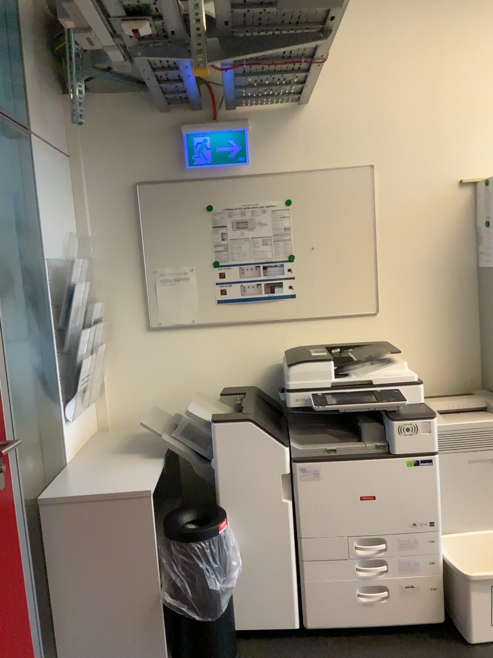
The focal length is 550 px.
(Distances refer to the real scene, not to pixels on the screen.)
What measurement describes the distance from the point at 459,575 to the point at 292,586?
0.67 meters

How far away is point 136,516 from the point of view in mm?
2029

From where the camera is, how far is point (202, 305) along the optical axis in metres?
2.83

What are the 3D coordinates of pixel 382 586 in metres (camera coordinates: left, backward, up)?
(-0.57, -2.26, -1.09)

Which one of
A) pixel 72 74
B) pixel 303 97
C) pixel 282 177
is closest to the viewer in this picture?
pixel 72 74

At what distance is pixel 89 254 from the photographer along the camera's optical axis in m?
2.79

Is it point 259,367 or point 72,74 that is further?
point 259,367

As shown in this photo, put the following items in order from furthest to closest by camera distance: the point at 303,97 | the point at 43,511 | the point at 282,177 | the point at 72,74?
1. the point at 282,177
2. the point at 303,97
3. the point at 72,74
4. the point at 43,511

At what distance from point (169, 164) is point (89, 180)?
1.35 feet

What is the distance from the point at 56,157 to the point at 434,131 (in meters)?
1.84

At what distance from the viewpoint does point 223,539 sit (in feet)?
6.87

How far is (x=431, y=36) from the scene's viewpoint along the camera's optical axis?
8.89 feet

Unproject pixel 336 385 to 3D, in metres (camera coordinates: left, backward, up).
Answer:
(-0.39, -2.34, -0.27)

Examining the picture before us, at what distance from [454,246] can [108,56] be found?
1.88 m

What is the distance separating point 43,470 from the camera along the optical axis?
222 centimetres

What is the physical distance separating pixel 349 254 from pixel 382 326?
416 millimetres

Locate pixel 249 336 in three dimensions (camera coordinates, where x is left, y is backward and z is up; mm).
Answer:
(-19, -2857, -78)

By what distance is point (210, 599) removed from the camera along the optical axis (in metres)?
2.04

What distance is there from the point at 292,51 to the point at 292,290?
1179 mm

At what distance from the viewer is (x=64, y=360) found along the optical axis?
2.39 m

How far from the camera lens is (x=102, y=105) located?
2.74 metres

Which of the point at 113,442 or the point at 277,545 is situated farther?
the point at 113,442
